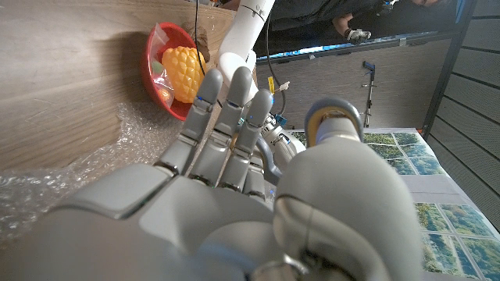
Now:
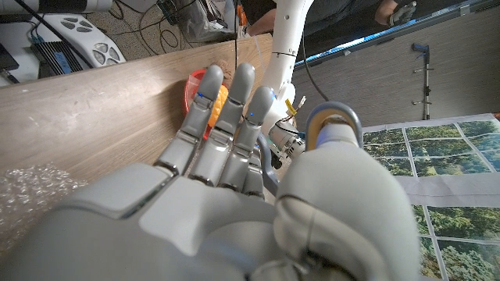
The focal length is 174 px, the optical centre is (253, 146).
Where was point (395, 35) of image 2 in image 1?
[352, 50]
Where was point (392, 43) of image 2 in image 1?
[349, 56]
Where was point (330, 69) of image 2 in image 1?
[296, 70]
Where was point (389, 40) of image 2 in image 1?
[347, 53]
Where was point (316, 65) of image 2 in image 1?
[283, 64]
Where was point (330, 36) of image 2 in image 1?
[298, 37]
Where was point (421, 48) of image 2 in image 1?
[369, 66]
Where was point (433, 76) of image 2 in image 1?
[375, 92]
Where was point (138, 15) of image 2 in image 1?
out of view
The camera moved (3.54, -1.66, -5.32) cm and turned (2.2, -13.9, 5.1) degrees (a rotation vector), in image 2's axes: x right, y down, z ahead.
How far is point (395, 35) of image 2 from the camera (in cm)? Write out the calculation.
In image 1: (352, 50)
Lens distortion: small, but non-square pixels can throw off triangulation
Depth by eye ≈ 153.4 cm
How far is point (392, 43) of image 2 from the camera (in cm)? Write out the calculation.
In image 1: (349, 56)
Lens distortion: small, but non-square pixels can throw off triangulation
Depth by eye ≈ 157.5 cm
